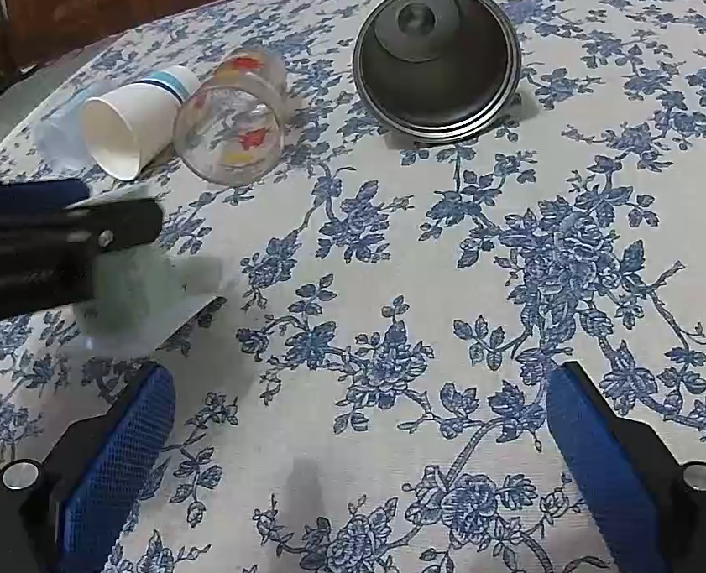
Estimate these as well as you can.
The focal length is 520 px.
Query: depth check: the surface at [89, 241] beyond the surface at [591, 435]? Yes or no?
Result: yes
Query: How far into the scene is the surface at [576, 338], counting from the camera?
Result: 18 cm
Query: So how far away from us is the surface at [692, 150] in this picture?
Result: 22 cm
